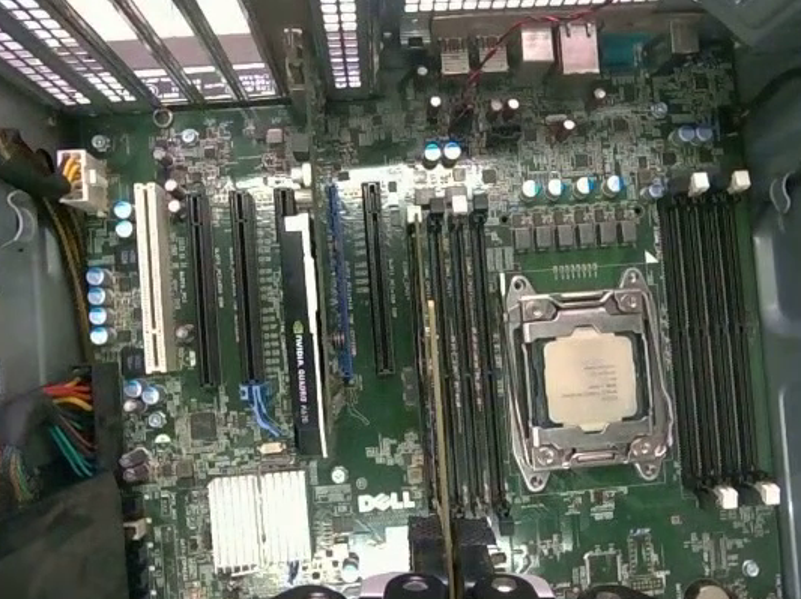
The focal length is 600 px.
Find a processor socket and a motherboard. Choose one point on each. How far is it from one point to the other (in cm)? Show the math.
Processor socket: at (588, 400), depth ≈ 28.0 cm
Motherboard: at (519, 313), depth ≈ 28.5 cm
Difference across the image ≈ 5.2 cm
Depth difference = 28.5 − 28.0 = 0.5 cm
Total distance = √(difference across the image² + depth difference²) = √(5.2² + 0.5²) = 5.2 cm
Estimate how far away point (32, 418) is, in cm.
21.5
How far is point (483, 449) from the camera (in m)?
0.282
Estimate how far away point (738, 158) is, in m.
0.295
